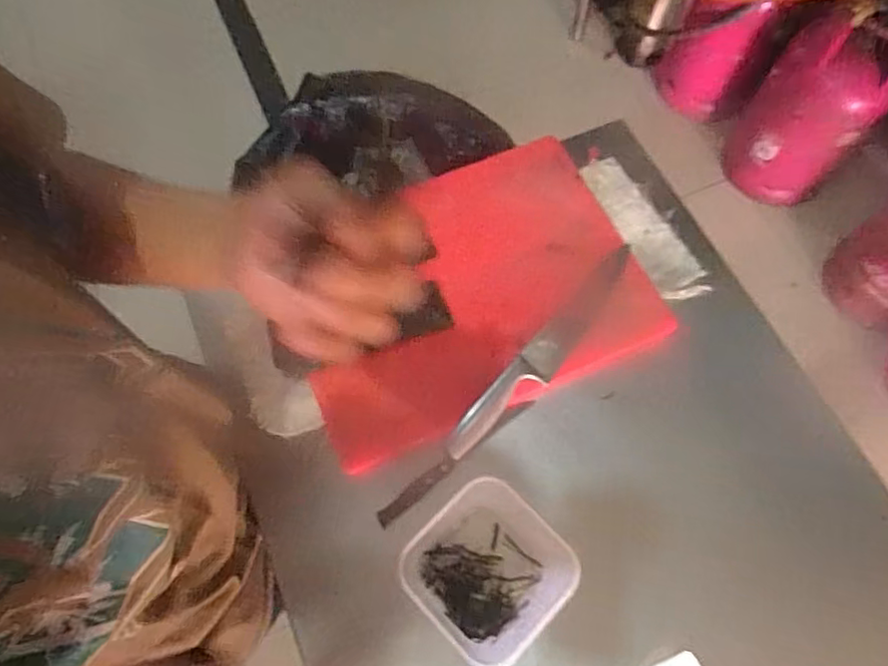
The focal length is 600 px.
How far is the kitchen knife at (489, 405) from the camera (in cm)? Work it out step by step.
Edges: (630, 248), (385, 528)
Real span across the view ≈ 39.0 cm
Span in the image = sqrt((630 - 385)^2 + (528 - 248)^2) = 372 px
Distance from the camera = focal length * real span / span in the image = 600 * 39.0 / 372 = 62.9 cm
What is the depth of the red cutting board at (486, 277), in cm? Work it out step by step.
Edges: (310, 377), (622, 240)
Real span across the view ≈ 37.5 cm
Span in the image = sqrt((622 - 310)^2 + (377 - 240)^2) = 341 px
Distance from the camera = focal length * real span / span in the image = 600 * 37.5 / 341 = 66.0 cm
